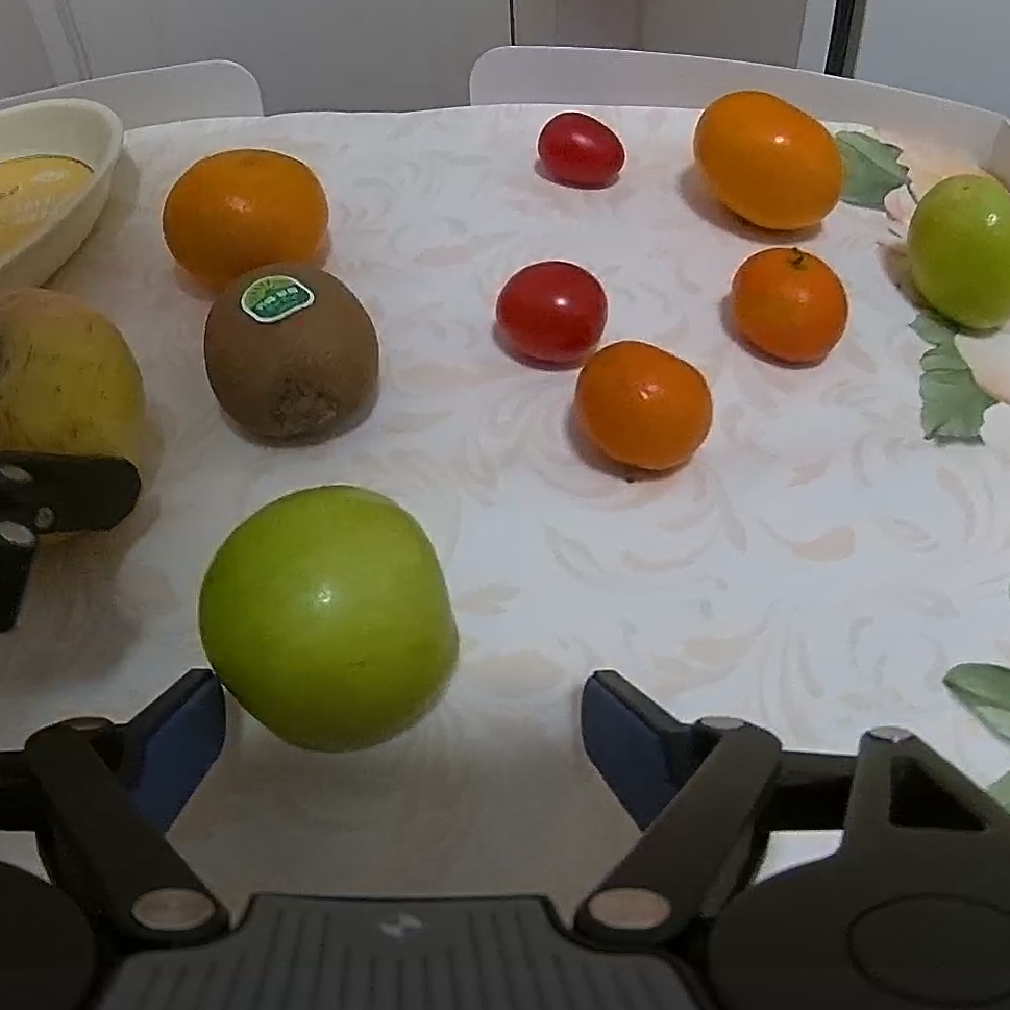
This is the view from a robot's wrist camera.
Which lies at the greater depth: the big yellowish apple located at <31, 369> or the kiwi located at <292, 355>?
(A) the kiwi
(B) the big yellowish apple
A

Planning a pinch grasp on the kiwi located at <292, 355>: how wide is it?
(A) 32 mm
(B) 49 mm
B

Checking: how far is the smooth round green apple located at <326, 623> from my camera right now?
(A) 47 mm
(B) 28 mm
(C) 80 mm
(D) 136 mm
D

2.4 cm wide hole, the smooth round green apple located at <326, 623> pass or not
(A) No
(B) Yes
A

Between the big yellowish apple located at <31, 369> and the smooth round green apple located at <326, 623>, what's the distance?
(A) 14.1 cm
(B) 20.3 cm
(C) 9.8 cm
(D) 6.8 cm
C

